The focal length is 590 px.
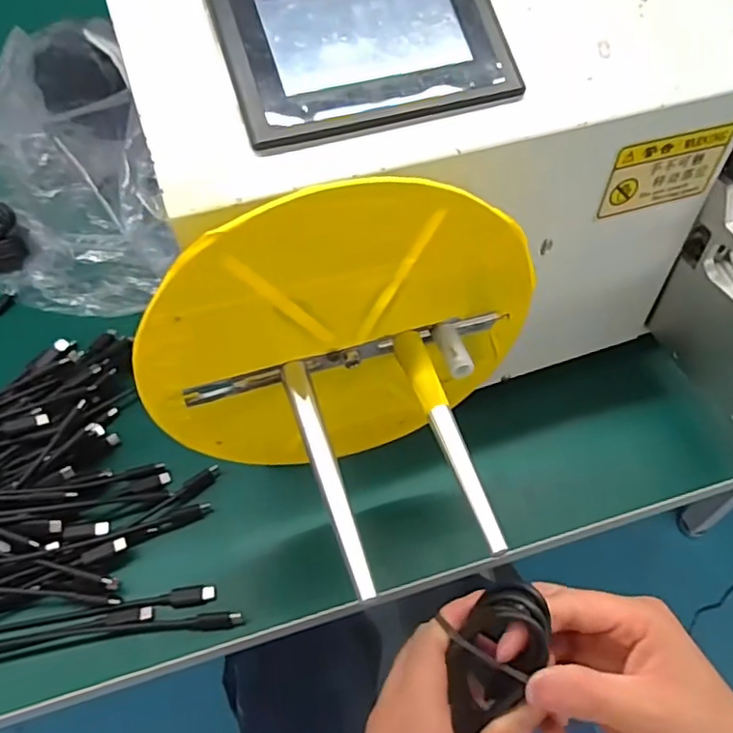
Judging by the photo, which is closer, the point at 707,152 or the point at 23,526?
the point at 707,152

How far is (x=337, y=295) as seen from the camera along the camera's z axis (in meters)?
0.27

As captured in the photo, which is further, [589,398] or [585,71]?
[589,398]

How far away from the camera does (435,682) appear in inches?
10.06

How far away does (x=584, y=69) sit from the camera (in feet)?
1.01

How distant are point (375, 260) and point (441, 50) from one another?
0.393ft

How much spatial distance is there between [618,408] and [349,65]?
368 mm

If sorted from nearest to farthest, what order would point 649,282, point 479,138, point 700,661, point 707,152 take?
point 700,661 < point 479,138 < point 707,152 < point 649,282

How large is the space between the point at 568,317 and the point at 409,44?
0.850 feet

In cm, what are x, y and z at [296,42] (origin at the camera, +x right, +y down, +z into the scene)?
(-3.2, -15.6, 28.9)

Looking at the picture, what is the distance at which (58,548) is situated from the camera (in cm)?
40.3

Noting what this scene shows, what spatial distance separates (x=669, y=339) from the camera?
0.46 m

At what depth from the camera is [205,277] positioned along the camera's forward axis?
240mm

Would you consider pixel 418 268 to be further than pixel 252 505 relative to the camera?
No

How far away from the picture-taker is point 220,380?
11.57 inches

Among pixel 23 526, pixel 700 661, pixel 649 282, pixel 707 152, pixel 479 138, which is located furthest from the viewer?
pixel 649 282

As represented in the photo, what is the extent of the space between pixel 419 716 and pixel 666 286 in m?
0.35

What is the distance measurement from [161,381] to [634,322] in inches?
14.49

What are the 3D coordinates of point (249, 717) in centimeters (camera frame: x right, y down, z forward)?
(-10.3, 31.4, 53.6)

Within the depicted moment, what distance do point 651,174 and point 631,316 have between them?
0.494ft

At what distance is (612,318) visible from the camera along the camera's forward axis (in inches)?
18.43

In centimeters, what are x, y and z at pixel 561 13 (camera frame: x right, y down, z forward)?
(10.6, -19.0, 31.5)

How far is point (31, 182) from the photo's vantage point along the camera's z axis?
1.659 feet
